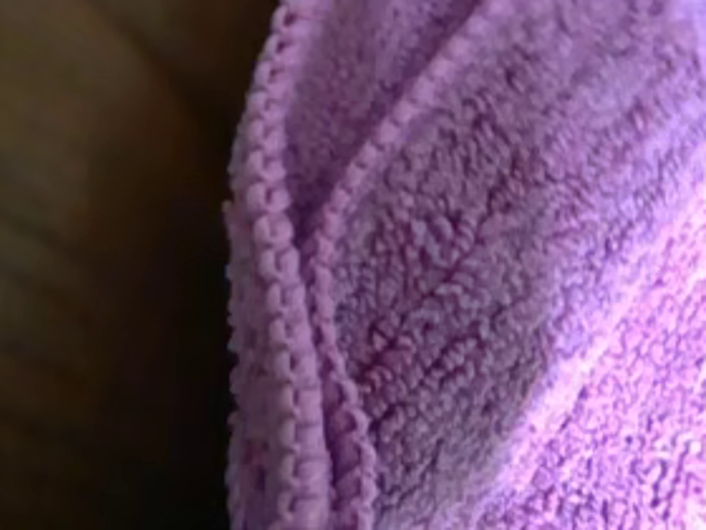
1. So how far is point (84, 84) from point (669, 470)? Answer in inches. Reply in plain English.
Taking depth into account, point (84, 84) and point (669, 470) are 4.1 inches apart.
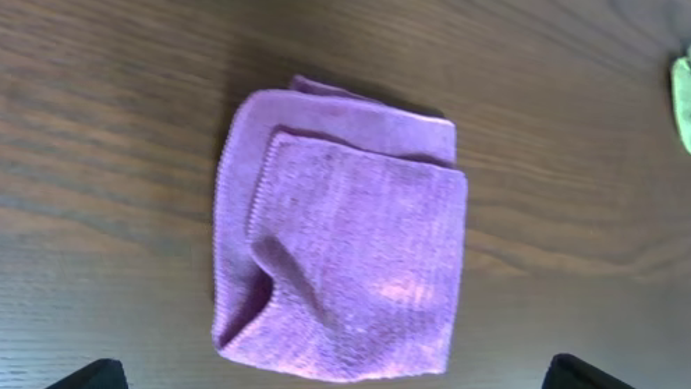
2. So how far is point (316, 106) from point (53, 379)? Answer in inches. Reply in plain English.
Taking depth into account, point (316, 106) and point (53, 379) are 7.5 inches apart.
